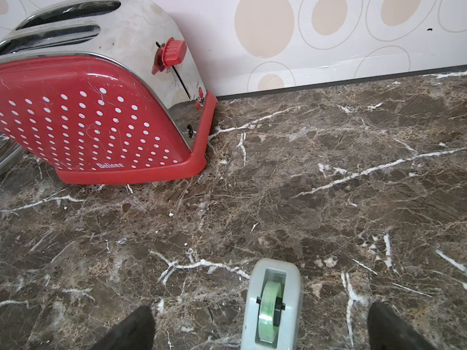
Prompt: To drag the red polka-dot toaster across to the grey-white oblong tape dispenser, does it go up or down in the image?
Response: down

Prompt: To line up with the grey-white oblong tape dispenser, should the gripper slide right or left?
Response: right

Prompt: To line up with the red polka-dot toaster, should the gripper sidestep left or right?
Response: left

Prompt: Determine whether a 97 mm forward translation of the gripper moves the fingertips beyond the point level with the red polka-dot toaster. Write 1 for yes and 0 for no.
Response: 0

